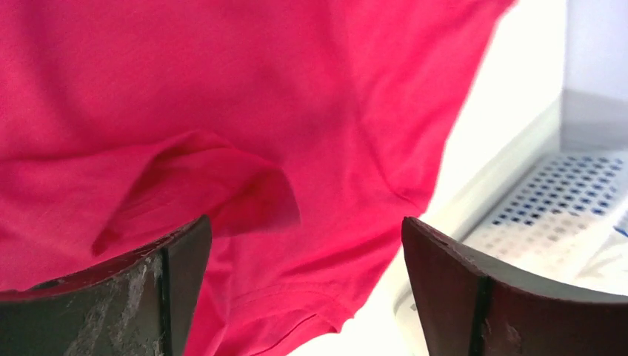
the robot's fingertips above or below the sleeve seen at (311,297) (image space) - above
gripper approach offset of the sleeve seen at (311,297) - 1.1 cm
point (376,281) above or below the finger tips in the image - below
